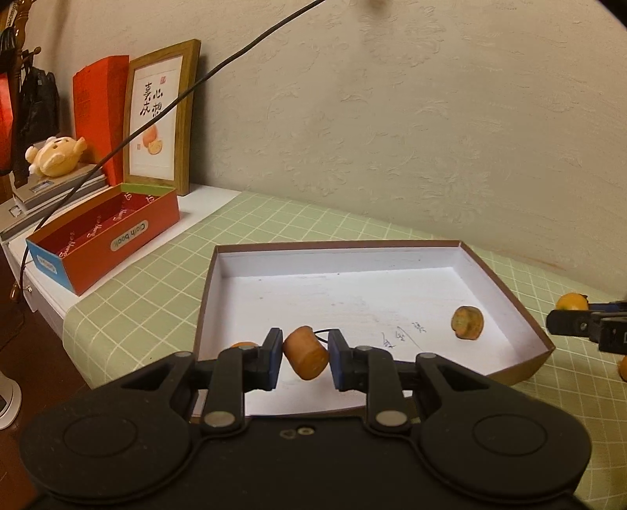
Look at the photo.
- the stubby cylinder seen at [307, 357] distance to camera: 13.1 cm
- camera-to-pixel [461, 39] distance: 30.4 cm
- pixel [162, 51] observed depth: 46.2 cm
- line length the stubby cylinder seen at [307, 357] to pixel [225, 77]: 59.0 cm
